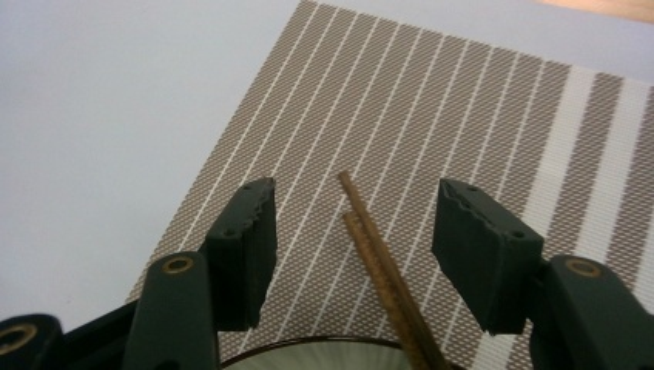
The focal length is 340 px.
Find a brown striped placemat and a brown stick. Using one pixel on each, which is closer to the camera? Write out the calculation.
Brown striped placemat: pixel (394, 102), depth ~ 17.2 cm
Brown stick: pixel (403, 310), depth ~ 13.2 cm
Comparison: 13.2 < 17.2
Closer to the camera: brown stick
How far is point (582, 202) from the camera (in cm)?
14.4
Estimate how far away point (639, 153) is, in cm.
14.6
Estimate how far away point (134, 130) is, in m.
0.19
